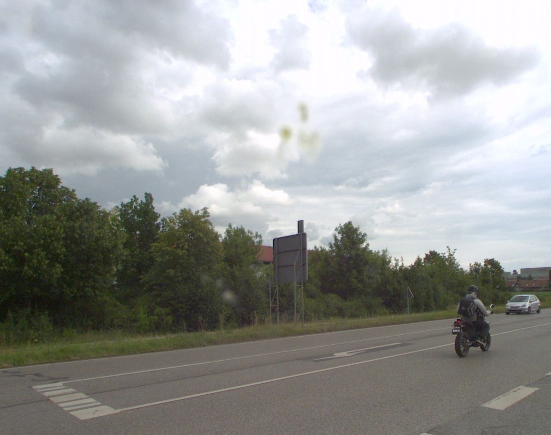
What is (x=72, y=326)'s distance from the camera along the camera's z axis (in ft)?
71.3

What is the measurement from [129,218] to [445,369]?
25.6 meters

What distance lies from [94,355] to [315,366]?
7414 millimetres

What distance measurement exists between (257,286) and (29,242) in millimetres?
12568

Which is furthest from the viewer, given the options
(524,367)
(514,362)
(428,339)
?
(428,339)

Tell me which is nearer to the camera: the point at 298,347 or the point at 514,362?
the point at 514,362

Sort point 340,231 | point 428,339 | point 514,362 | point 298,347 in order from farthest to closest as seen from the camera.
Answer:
point 340,231 → point 428,339 → point 298,347 → point 514,362

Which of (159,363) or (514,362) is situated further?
(159,363)

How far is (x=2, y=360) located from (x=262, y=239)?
2442 cm

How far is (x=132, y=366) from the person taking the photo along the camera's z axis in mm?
9790

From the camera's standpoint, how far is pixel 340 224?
3640 cm

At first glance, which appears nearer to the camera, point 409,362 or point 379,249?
point 409,362

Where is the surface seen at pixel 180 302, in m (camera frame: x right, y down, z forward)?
(-5.39, 4.81, 22.49)

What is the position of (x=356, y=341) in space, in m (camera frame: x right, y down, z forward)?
(2.94, 4.39, 13.80)

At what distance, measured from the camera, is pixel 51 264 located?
18.4 m

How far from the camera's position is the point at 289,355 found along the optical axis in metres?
10.7

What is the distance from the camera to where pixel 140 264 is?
2821 centimetres

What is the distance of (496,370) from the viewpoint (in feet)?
23.5

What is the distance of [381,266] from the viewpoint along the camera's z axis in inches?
1535

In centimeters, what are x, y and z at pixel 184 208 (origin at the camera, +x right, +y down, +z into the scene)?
(-595, -48, 2700)

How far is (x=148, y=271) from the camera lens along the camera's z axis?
29.0 m

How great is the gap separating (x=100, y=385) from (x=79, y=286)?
1393cm

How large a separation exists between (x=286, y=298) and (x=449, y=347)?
62.1 ft
